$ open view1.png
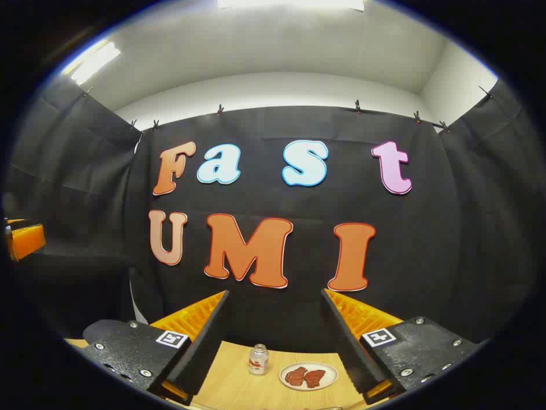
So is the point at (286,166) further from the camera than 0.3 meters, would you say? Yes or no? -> yes
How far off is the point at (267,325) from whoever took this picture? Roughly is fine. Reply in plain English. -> Relative to the camera, the point at (267,325) sits at a depth of 0.62 meters.
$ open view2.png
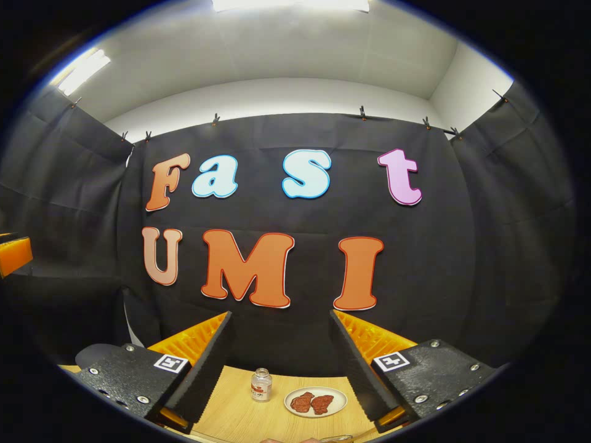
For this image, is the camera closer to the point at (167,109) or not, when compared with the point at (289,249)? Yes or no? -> no
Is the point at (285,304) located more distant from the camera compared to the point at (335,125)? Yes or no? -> no
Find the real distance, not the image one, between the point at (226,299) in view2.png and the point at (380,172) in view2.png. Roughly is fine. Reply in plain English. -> The point at (226,299) in view2.png and the point at (380,172) in view2.png sit about 0.83 meters from each other.
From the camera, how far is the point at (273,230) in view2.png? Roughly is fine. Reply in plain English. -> By my estimate, the point at (273,230) in view2.png is 0.71 meters from the camera.
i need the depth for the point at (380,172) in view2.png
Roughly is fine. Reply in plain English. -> The point at (380,172) in view2.png has a depth from the camera of 0.73 meters.
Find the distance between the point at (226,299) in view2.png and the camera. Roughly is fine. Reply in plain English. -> The distance from the camera to the point at (226,299) in view2.png comes out to 0.68 meters.
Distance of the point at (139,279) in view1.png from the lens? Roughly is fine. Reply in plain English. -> The point at (139,279) in view1.png is at a depth of 0.77 meters.
